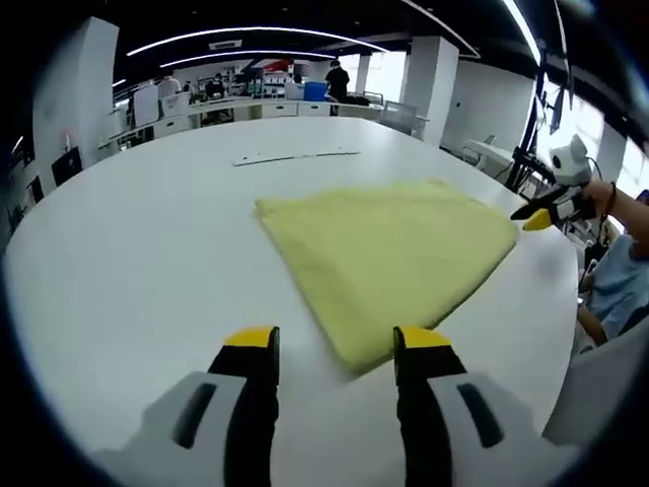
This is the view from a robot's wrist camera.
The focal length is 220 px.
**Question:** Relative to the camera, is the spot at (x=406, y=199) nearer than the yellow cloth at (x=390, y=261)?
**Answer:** no

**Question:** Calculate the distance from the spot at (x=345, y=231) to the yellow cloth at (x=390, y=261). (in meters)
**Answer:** 0.058 meters

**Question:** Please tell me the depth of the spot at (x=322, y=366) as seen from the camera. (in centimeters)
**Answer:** 12.5 centimeters

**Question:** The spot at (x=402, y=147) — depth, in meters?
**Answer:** 0.611 meters

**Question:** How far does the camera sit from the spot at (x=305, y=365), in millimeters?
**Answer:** 124 millimeters

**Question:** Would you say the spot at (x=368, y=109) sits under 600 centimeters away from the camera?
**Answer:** yes

